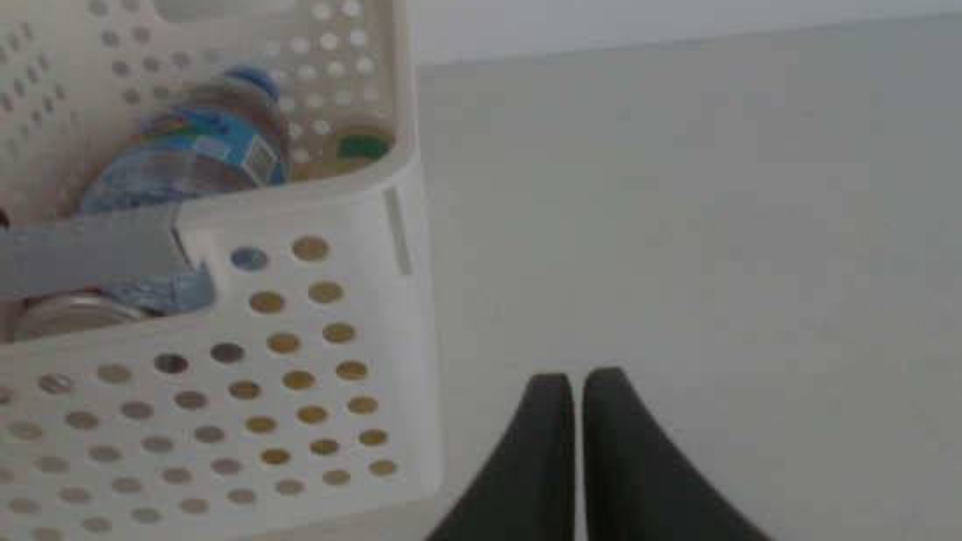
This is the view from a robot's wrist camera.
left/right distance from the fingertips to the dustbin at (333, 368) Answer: 7cm to the left
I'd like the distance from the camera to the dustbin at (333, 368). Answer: 24cm
